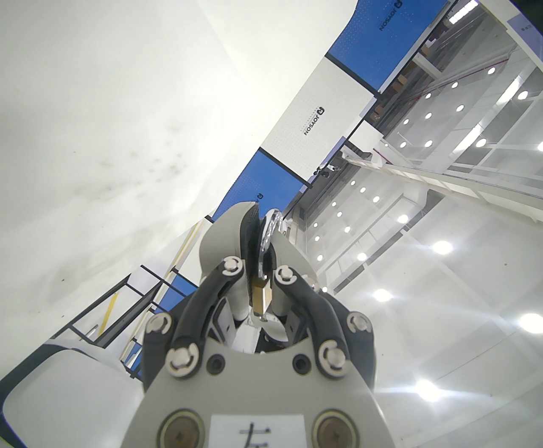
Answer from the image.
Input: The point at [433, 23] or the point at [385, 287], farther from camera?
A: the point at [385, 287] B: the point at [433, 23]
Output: A
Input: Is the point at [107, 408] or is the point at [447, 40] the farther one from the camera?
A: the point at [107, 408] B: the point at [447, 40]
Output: B
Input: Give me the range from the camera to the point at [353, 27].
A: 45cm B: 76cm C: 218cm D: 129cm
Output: C
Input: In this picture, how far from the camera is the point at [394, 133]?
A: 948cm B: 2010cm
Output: A
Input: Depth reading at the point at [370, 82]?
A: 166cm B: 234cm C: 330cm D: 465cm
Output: B
